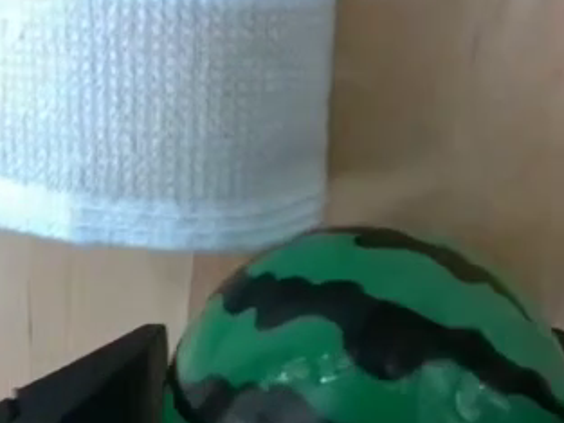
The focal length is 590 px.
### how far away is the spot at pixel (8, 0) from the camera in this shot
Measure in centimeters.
7.6 centimeters

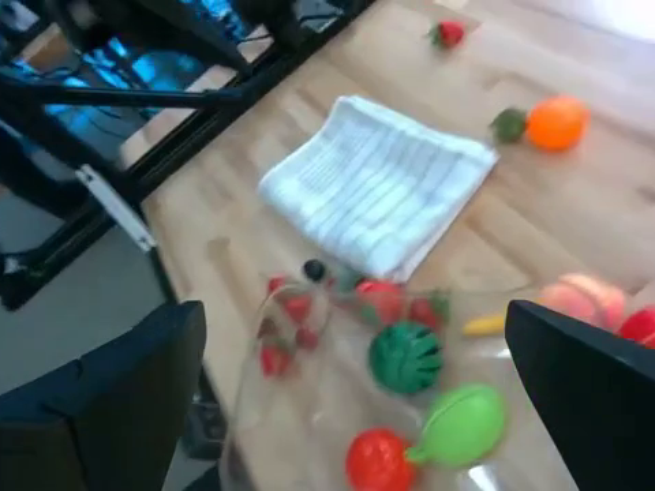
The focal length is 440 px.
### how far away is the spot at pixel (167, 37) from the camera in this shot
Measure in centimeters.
26.0 centimeters

